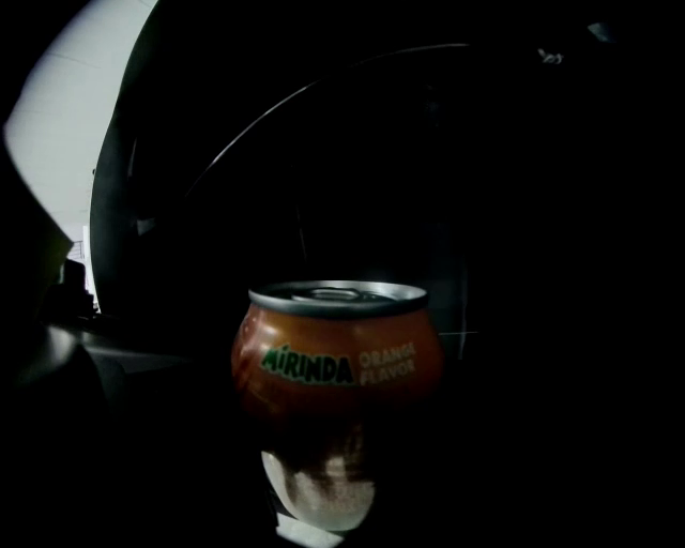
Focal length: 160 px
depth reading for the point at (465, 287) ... 20.4 centimetres
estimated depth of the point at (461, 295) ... 20.8 centimetres
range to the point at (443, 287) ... 22.0 centimetres
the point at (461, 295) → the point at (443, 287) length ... 3.1 centimetres
